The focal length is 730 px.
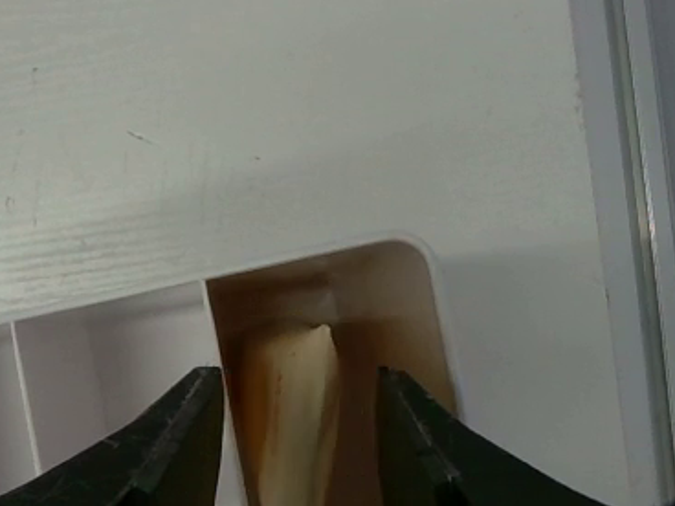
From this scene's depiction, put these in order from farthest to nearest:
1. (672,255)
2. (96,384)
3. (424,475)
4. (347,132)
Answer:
(672,255), (347,132), (96,384), (424,475)

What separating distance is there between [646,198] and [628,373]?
7.6 centimetres

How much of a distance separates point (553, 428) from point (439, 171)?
0.362 ft

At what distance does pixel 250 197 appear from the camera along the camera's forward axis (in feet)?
0.904

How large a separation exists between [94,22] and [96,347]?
12.2cm

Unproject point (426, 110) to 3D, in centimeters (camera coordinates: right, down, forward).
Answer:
(3.4, -5.5, 28.7)

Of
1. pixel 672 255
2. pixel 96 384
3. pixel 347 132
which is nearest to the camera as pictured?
pixel 96 384

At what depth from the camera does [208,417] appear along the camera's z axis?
123 millimetres

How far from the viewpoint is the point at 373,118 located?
0.284 m

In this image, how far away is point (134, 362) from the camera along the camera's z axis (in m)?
0.261

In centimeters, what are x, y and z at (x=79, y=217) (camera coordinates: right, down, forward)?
(-9.7, -1.3, 26.6)

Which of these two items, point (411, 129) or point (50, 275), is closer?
point (50, 275)

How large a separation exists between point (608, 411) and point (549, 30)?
15.4 centimetres

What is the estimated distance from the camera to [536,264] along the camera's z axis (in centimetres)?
28.9

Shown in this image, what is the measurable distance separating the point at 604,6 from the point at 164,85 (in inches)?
7.51

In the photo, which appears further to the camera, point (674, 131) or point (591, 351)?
point (674, 131)

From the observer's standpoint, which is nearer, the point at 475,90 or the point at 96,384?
the point at 96,384

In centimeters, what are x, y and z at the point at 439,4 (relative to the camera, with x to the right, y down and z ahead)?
(4.0, -9.8, 29.1)

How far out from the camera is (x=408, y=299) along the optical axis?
0.519ft

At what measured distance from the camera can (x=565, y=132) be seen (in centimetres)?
29.5

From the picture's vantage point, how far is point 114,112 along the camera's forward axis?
0.270 meters

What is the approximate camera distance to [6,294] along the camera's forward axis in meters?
0.261

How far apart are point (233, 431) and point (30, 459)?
0.134 metres
